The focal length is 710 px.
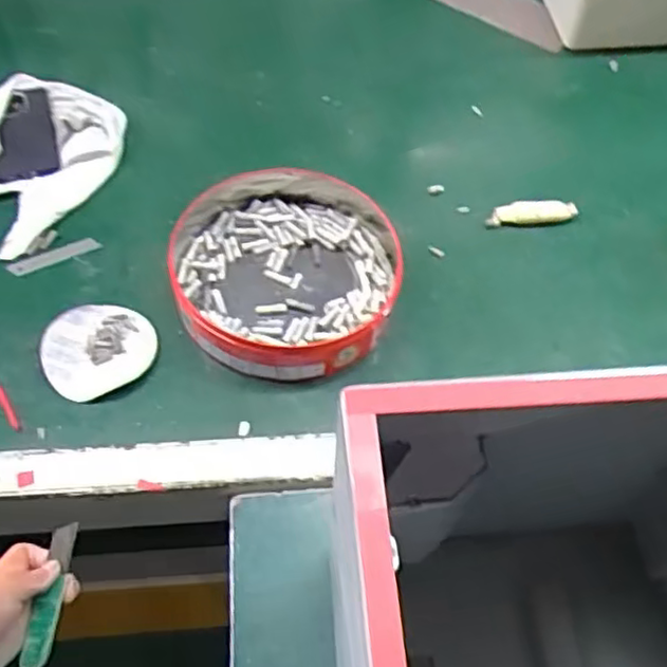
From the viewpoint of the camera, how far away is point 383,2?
1.283 metres

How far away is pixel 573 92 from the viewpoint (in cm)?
106.2

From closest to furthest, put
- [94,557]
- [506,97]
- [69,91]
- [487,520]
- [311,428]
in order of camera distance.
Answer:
[487,520] → [311,428] → [69,91] → [506,97] → [94,557]

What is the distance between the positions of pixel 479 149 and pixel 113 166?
0.578 meters

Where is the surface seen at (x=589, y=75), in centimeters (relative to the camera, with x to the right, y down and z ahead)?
(37.6, -37.9, 104.6)

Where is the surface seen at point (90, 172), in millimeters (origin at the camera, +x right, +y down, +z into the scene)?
(-303, -200, 889)

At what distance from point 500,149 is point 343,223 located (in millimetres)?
408

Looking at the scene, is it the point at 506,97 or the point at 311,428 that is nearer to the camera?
the point at 311,428

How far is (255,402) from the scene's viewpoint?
29.06 inches

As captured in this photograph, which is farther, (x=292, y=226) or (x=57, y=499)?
(x=292, y=226)

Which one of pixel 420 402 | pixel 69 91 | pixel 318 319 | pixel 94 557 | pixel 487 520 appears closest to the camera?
pixel 420 402

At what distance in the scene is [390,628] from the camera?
1.134 ft

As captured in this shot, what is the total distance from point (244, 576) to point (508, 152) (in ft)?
2.652

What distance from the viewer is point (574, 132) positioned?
109.8 centimetres

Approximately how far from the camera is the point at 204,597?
1274 mm

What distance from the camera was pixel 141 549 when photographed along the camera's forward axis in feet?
4.058

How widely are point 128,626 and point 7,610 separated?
0.877 meters

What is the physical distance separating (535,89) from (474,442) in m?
0.775

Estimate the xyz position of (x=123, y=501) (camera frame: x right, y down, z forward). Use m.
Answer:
(-0.205, 0.164, 0.691)

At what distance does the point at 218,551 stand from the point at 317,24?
0.986m

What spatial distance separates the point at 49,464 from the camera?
685 mm

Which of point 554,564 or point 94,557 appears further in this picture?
point 94,557

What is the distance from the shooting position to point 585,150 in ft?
3.638
